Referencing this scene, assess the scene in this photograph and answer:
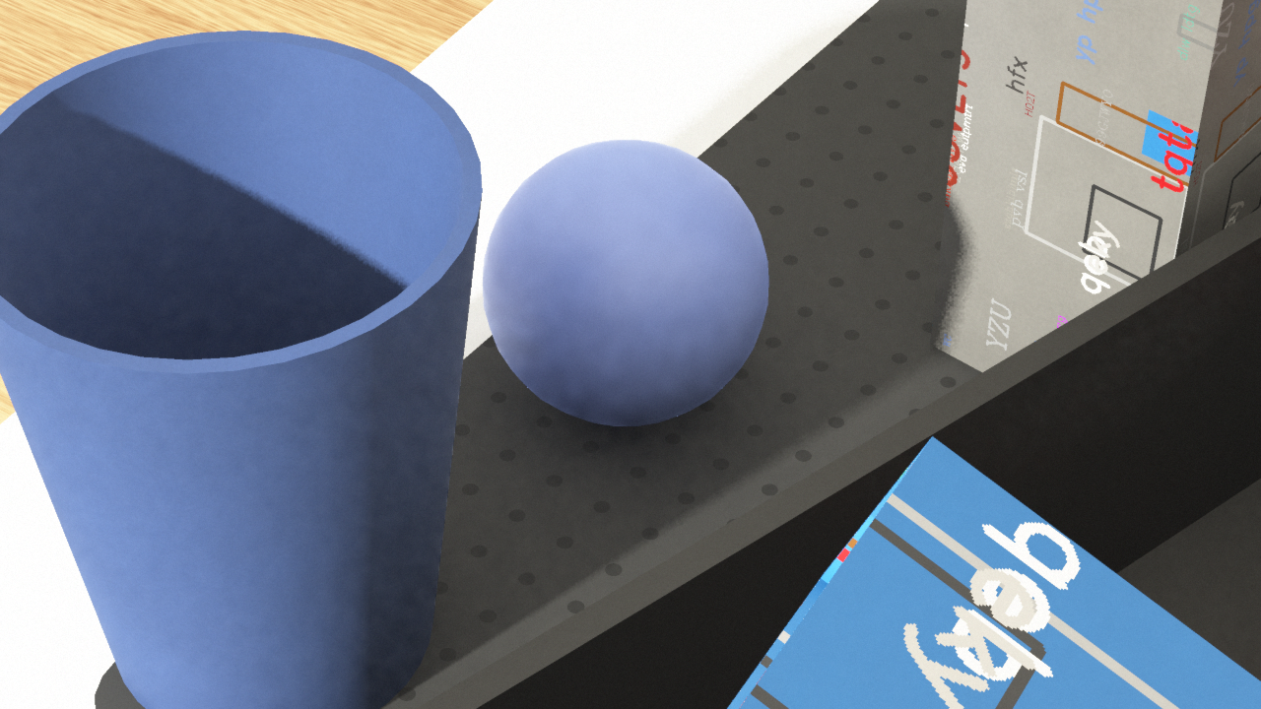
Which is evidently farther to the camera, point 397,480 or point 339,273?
point 339,273

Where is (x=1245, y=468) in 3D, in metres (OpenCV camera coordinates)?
(0.119, 0.022, 0.530)

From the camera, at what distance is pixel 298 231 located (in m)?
0.492

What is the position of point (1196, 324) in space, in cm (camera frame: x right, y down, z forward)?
(10.0, -0.5, 48.3)

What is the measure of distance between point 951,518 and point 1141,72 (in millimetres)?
188

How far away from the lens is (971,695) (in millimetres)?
308

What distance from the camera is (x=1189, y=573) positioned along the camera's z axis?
519 millimetres

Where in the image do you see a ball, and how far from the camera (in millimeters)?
[625,283], 512 millimeters

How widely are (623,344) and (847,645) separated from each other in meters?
0.214

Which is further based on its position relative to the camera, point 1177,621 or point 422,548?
point 422,548

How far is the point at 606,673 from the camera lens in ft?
1.378

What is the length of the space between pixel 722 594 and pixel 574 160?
0.126 m

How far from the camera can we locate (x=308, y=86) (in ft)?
1.552

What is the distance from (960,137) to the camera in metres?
0.529

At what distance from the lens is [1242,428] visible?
1.703ft

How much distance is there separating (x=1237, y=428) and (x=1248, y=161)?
0.166ft

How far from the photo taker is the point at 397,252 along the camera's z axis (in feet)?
1.582

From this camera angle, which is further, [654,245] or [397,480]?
[654,245]
